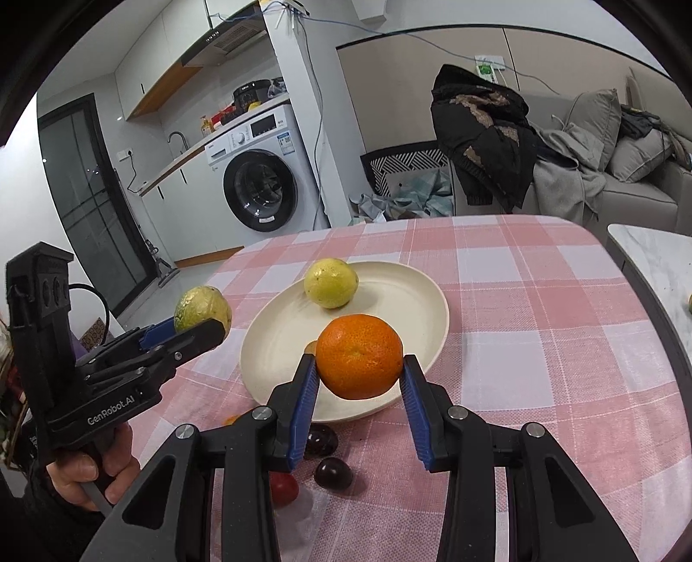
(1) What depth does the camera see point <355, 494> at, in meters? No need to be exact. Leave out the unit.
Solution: 0.13
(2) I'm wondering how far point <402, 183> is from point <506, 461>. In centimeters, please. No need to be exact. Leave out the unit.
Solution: 175
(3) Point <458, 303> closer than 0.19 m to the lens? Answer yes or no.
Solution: No
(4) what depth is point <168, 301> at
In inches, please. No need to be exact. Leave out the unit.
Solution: 65
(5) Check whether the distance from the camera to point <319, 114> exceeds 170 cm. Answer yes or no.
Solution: No
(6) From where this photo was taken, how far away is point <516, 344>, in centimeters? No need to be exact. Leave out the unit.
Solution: 19
